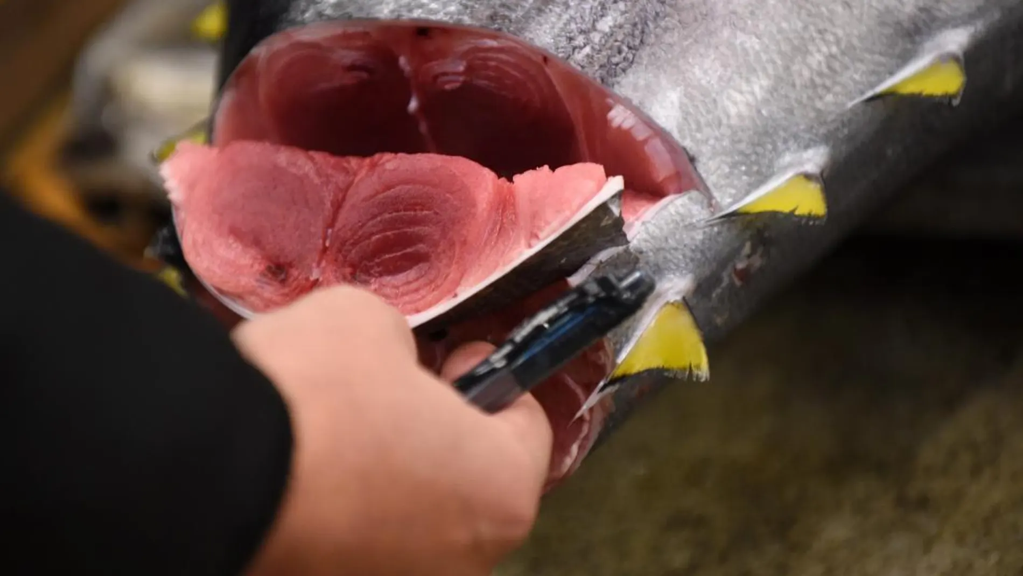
Query: whats closer to the camera the spot at pixel (363, 442) or the yellow fin near (787, 199)
Return JSON.
Result: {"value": "spot at pixel (363, 442)"}
Query: What distance separates the spot at pixel (102, 273) from the camera, in inches? Return JSON.
Result: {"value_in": 23.8}
Query: For this image, determine the depth of the pink tuna belly meat near (358, 220). Measure in inches. Return JSON.
Result: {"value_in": 31.3}
Query: How far back from the lens is the spot at pixel (242, 104), in inches? Return JSON.
Result: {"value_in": 34.6}
Query: Estimate the camera's range to the spot at pixel (405, 493). Measure in inches. Return JSON.
Result: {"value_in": 25.6}
Query: Compute the norm of the vector from the yellow fin near (787, 199) to the pink tuna belly meat near (358, 220). Measure in inches. Return JSON.
Result: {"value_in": 9.1}
